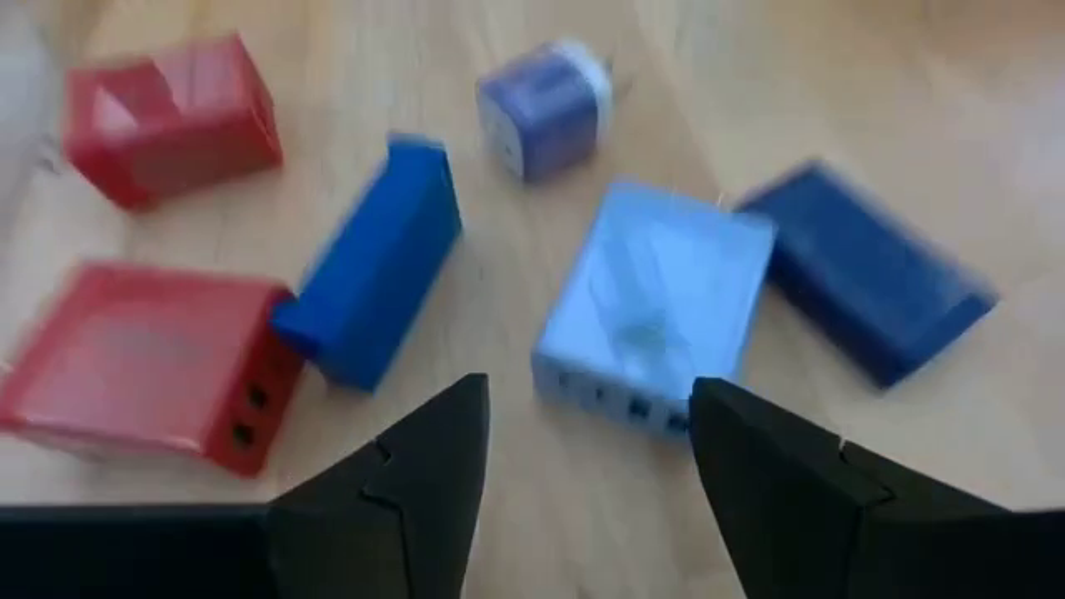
If you rotated the image a full 360 degrees, which side of the dark blue block at (x=866, y=268) would the light blue block at (x=658, y=308) be on, right or left?
=> left
From the camera's view, which side of the purple cube at (x=548, y=103) should you push, right or left, to slide it toward the dark blue block at (x=866, y=268)?
=> left
Suppose you tipped the photo onto its side so its top edge faced right. Which of the dark blue block at (x=866, y=268) or the purple cube at (x=548, y=103) would sit nearer the left edge?
=> the dark blue block
